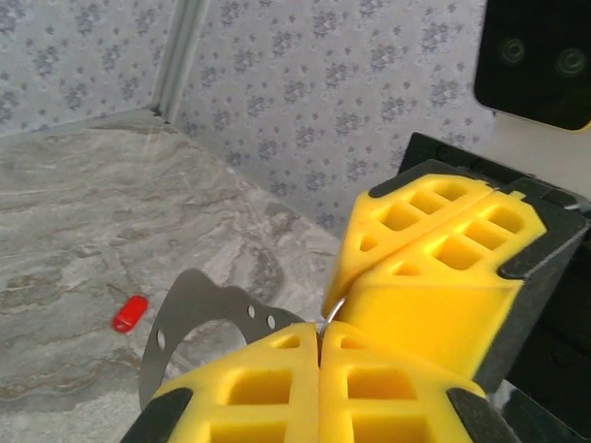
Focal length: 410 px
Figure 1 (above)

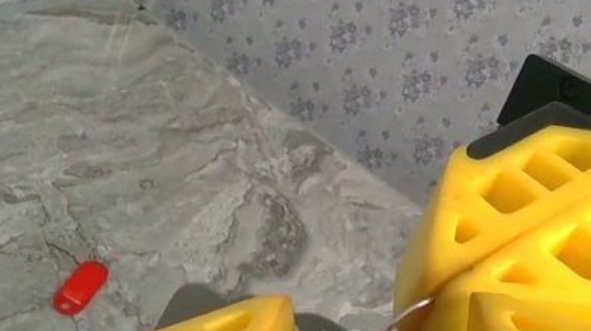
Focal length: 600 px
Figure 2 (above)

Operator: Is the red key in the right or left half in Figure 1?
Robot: left
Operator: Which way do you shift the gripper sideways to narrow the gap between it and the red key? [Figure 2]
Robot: left
